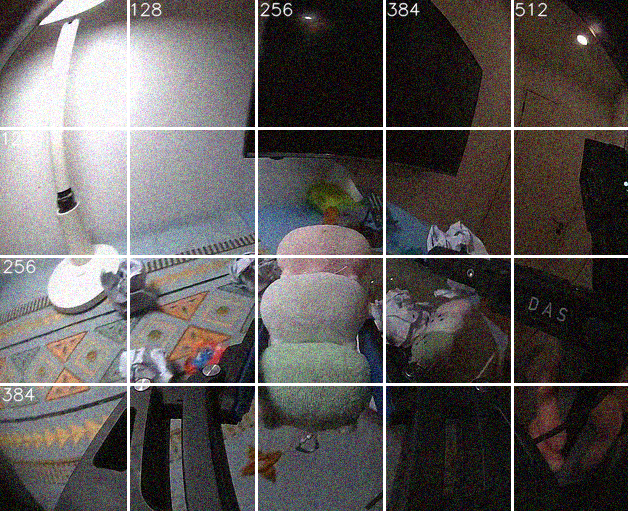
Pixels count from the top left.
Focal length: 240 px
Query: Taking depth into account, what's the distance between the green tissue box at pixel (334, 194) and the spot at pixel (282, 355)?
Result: About 51.5 cm.
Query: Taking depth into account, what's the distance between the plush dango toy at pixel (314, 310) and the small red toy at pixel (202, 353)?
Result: About 18.5 cm.
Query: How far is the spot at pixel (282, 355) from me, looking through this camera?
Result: About 9.2 cm.
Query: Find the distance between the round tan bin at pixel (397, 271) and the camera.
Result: About 35.6 cm.
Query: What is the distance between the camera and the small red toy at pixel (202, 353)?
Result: About 22.4 cm.
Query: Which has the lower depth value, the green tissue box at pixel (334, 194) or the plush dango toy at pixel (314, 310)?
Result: The plush dango toy.
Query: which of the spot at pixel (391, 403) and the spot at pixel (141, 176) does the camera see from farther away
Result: The spot at pixel (141, 176).
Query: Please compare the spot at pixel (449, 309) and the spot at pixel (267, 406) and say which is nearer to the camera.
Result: The spot at pixel (267, 406).
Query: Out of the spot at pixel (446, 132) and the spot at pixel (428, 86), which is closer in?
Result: The spot at pixel (428, 86).
